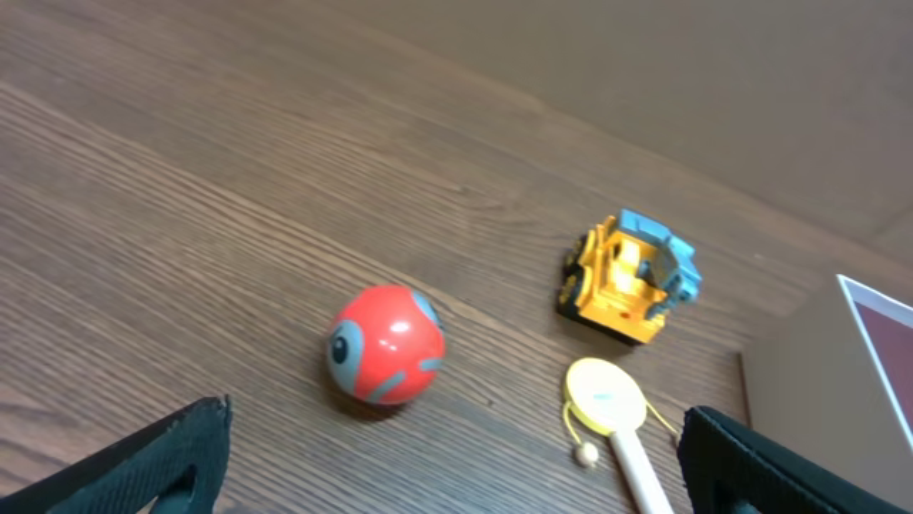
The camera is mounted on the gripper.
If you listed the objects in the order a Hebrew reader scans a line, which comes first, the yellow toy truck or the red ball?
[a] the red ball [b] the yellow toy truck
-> b
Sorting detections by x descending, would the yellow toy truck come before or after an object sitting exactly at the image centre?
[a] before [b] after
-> a
